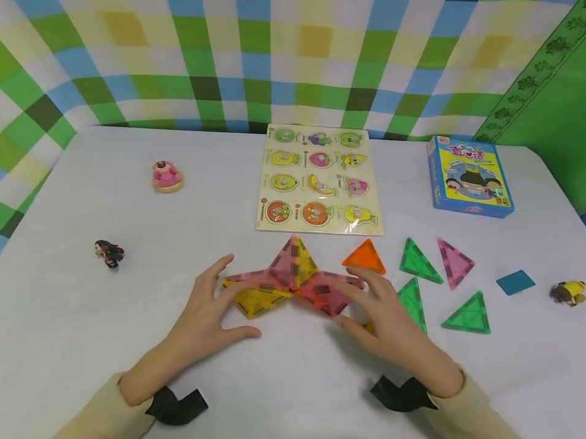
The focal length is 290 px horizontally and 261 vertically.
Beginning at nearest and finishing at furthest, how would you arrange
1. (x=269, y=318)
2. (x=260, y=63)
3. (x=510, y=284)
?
(x=269, y=318) → (x=510, y=284) → (x=260, y=63)

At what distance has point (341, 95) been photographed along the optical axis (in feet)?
1.834

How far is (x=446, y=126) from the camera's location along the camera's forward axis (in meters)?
0.628

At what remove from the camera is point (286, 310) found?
0.417m

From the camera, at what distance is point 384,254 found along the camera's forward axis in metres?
0.474

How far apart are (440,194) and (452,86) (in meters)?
0.234

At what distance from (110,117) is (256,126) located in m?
0.304

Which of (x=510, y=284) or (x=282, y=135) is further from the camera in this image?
(x=282, y=135)

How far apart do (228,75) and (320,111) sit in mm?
198

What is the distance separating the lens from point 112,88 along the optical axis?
56.4 cm

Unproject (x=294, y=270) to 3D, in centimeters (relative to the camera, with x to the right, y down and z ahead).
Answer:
(0.2, 8.0, 40.5)

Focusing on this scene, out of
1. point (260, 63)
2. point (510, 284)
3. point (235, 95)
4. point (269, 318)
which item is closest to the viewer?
point (269, 318)

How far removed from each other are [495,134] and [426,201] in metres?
0.290

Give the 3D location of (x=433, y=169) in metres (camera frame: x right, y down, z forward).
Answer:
(0.286, -0.113, 0.580)

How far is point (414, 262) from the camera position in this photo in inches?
18.50

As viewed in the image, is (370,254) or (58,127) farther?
(58,127)

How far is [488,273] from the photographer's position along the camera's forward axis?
46.4 centimetres

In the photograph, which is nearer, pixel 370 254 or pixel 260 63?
pixel 370 254

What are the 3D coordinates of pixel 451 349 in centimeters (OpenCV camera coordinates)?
(21.9, 19.9, 38.9)

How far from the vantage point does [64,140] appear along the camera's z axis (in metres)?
0.576

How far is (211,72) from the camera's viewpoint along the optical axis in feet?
1.790

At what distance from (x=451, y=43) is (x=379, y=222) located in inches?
13.73

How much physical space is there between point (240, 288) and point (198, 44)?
46.4cm
